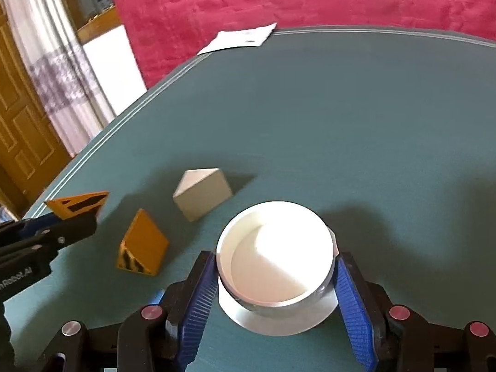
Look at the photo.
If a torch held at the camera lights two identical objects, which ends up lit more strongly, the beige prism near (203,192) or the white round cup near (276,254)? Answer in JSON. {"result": "the white round cup"}
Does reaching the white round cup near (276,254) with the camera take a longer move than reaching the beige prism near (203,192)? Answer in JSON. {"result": "no"}
